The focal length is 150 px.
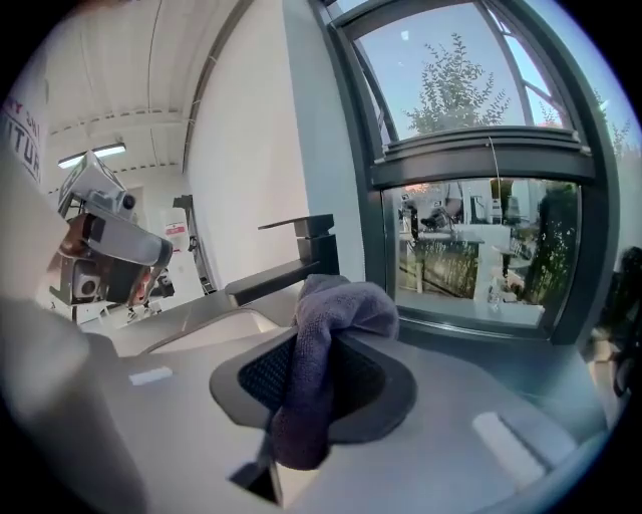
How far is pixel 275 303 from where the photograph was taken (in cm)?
36.2

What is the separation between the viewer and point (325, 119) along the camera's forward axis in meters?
0.336

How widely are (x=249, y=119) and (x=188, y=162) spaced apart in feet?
10.703

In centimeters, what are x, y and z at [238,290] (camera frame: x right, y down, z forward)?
(-8.1, 3.7, 14.2)

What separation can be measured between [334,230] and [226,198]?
0.689 m

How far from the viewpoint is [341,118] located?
38.6 cm

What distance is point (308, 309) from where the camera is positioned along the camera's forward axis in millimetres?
94

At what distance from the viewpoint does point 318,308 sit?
9.3 cm

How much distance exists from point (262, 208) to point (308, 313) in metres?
0.443

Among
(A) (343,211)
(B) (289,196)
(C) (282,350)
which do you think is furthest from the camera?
(A) (343,211)

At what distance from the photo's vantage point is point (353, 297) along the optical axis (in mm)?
99

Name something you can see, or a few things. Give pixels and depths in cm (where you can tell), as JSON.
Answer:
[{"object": "tall dark-grey-framed window", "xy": [471, 161]}, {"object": "faucet", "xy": [286, 269], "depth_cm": 18.1}]

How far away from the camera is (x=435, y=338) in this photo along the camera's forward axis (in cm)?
44.7

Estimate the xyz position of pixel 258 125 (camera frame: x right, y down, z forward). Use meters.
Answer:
(-0.191, -0.411, 0.381)

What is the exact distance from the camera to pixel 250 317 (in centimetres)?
33.2

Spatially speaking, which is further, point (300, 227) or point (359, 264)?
point (359, 264)

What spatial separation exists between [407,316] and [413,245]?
31.7 centimetres

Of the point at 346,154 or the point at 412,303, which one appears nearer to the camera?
the point at 346,154
